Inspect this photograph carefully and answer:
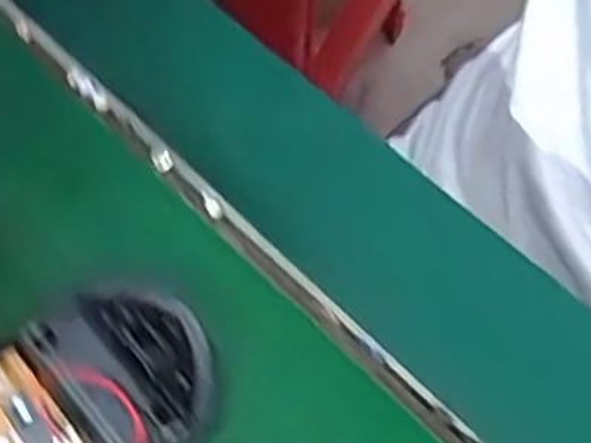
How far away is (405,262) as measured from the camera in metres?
0.29

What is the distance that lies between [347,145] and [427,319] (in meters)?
0.06

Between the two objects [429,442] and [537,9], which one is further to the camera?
[537,9]

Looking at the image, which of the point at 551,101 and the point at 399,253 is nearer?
the point at 399,253

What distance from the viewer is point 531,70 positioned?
379mm

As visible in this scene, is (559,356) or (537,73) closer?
(559,356)

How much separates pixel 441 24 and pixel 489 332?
3.607ft

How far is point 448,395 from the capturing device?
28.6cm

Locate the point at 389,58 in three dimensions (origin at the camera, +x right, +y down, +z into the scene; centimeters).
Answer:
(12.5, -22.6, 131.8)

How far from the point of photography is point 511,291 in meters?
0.29

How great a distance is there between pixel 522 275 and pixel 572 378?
34 millimetres

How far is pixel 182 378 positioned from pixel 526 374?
109 mm

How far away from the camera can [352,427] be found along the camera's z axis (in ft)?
0.84

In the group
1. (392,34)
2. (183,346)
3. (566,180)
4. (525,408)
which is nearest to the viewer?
(183,346)

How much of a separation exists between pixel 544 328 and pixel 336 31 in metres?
0.81

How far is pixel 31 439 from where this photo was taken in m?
0.23

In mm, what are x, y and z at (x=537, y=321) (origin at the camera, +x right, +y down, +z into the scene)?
(72, 31, 287)

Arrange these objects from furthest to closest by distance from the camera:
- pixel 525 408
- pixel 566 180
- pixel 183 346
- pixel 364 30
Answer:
pixel 364 30, pixel 566 180, pixel 525 408, pixel 183 346

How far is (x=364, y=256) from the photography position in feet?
0.97

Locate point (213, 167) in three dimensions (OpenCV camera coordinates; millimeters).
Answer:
(-26, -17, 287)

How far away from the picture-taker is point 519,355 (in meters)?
0.28

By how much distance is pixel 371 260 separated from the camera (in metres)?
0.29

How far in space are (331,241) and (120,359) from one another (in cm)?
8.7
